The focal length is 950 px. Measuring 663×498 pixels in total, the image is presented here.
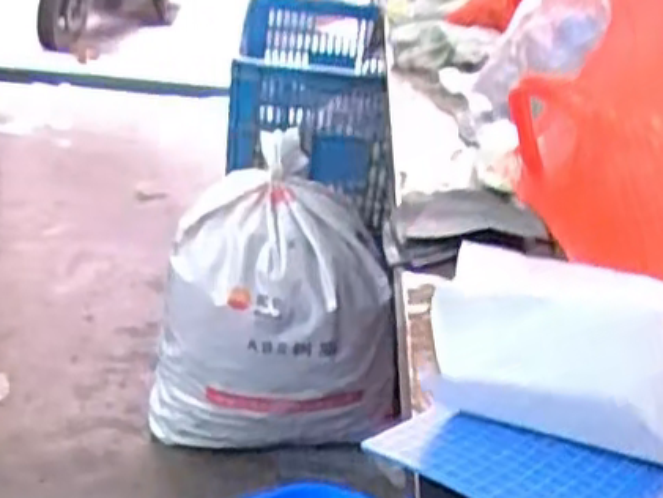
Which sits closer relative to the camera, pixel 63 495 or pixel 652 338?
pixel 652 338

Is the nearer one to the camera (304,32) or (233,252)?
(233,252)

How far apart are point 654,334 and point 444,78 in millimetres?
820

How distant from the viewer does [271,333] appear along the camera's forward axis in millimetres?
1456

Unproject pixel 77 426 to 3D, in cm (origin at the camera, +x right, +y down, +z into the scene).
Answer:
(-47.2, 33.0, 176.0)

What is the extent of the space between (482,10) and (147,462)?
930 mm

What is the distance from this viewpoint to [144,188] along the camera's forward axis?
253.1 cm

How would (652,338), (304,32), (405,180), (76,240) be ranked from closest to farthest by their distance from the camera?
(652,338), (405,180), (304,32), (76,240)

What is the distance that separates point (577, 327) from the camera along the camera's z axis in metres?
0.469

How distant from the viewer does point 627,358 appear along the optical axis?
17.96 inches

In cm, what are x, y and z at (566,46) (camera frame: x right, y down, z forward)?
(22.1, -19.1, 89.2)

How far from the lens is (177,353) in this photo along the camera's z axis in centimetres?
154.0

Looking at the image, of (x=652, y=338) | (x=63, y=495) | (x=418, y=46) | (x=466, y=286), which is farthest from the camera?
(x=63, y=495)

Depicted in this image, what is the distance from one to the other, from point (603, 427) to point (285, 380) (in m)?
1.087

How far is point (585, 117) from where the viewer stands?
0.488 m

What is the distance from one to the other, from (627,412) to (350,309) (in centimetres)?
101.3

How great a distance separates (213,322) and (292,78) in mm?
467

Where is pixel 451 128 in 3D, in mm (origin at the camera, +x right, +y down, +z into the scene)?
(136, -137, 1076)

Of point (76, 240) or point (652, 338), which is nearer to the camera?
point (652, 338)

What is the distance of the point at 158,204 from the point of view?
8.420 feet

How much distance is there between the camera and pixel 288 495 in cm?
127.7

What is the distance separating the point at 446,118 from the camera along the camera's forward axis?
3.594 feet
